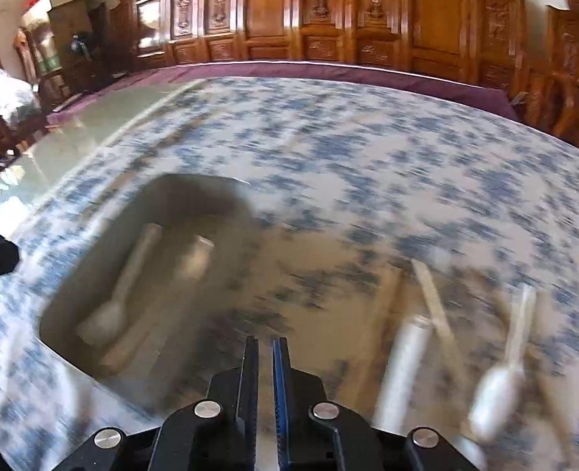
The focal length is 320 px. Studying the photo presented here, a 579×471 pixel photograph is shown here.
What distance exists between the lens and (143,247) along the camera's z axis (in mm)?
305

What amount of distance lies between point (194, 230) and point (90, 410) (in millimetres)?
205

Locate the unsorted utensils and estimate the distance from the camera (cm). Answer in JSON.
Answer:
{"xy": [495, 386], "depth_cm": 17.6}

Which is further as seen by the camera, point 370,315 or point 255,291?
point 255,291

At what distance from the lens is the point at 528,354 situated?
201 mm

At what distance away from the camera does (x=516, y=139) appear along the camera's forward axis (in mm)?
459

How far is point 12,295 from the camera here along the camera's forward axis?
28.0 centimetres

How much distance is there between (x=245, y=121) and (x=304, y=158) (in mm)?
171

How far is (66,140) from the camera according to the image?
608mm

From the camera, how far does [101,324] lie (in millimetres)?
234

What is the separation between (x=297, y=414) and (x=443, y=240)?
0.272m

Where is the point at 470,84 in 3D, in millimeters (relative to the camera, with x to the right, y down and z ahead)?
(703, -597, 988)

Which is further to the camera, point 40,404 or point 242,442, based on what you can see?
point 40,404

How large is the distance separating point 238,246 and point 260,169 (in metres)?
0.157

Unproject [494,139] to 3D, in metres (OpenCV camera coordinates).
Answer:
(0.355, -0.175, 0.454)

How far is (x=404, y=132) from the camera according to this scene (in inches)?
18.06

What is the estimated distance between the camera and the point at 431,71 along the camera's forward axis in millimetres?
1035

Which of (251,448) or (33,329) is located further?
(33,329)
